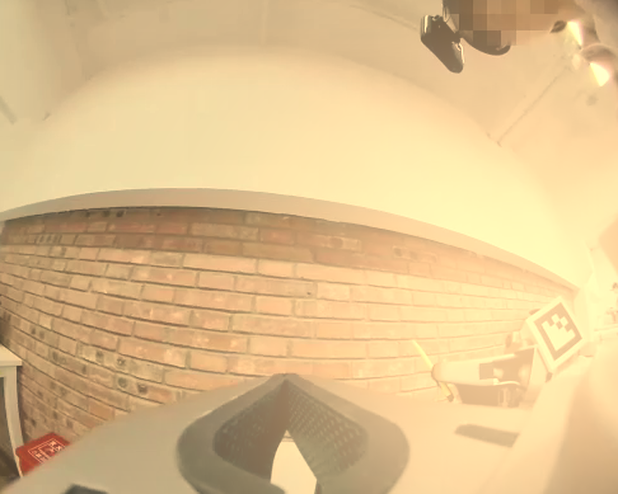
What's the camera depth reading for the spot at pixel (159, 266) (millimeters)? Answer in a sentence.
That's 498mm.
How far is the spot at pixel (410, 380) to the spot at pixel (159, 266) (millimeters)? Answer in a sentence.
I'd say 907mm.
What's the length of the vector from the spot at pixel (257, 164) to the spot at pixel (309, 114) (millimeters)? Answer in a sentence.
My estimate is 378mm.
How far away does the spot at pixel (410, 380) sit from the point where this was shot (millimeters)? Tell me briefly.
Approximately 516mm.
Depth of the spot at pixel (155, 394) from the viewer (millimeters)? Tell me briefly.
334mm.
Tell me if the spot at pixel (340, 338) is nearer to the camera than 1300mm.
Yes.
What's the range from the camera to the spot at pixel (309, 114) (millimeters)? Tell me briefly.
About 736mm.
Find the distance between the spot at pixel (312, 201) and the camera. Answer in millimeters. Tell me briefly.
Estimated at 557mm.
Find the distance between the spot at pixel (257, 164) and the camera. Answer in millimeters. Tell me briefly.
Estimated at 562mm.
